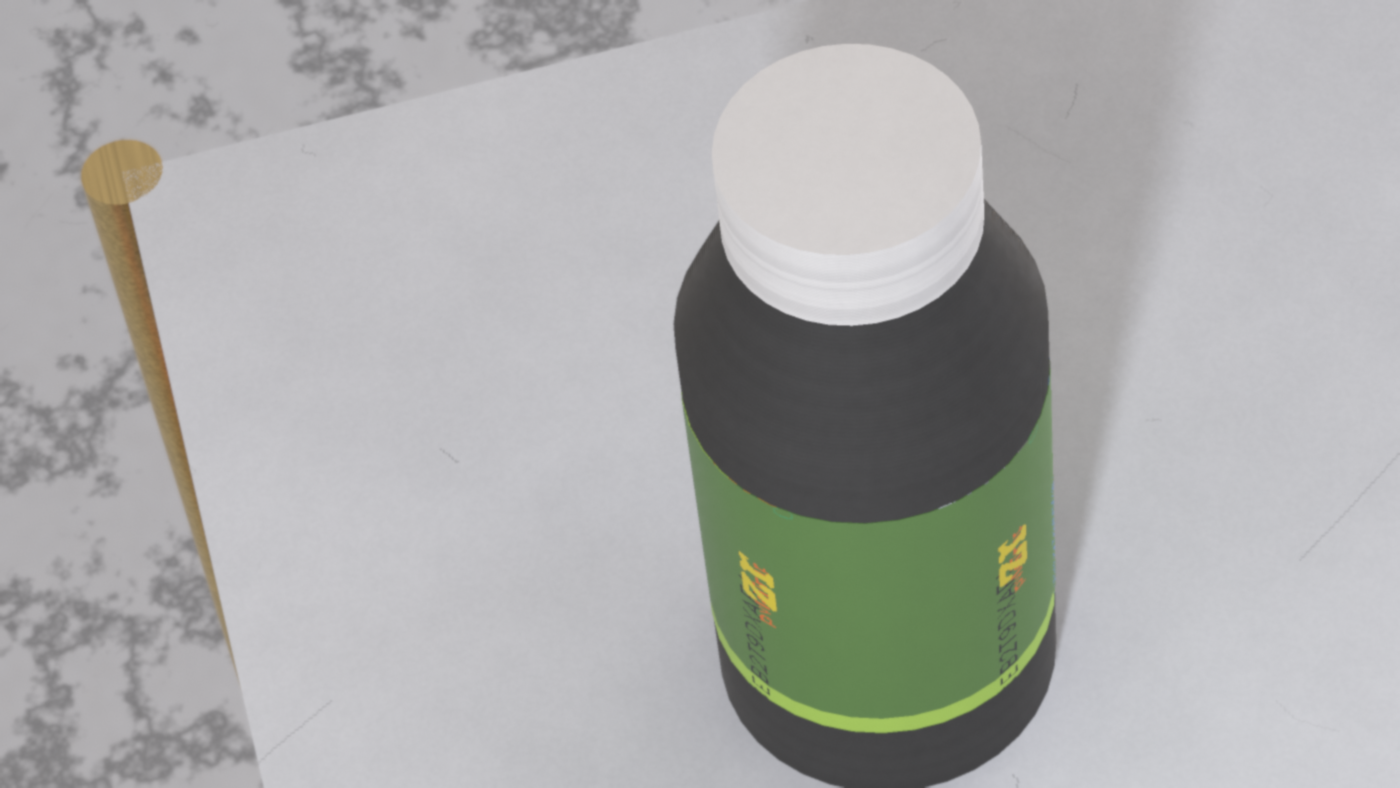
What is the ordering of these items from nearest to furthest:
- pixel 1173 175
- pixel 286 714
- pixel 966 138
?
pixel 966 138 → pixel 286 714 → pixel 1173 175

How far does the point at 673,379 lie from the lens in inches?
23.62

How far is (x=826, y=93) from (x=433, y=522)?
121 mm

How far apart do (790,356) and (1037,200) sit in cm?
12.6

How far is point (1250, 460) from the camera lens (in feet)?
1.919

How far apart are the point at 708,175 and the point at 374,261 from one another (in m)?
0.049

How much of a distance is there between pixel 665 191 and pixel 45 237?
1.704m

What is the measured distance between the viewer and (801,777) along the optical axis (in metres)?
0.562

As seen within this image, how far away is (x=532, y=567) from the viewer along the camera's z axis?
0.584 metres

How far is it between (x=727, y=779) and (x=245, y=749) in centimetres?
155.5

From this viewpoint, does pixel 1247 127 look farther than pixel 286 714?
Yes

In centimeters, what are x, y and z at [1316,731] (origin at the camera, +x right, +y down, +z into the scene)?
(7.9, 4.3, 56.0)

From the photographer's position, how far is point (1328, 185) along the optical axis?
61.0cm

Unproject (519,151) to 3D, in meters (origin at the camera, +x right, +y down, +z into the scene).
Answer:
(-0.026, -0.035, 0.625)

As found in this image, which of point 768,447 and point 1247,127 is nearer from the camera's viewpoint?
point 768,447

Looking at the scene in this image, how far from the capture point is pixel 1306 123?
2.024 feet

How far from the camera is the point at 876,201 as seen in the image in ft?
1.584

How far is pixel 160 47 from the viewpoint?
2.358 m

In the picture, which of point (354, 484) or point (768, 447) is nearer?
point (768, 447)

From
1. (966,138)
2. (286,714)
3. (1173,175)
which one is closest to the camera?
(966,138)

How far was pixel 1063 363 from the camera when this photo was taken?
59.6 cm

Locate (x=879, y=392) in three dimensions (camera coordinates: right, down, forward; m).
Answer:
(0.020, 0.000, 0.495)
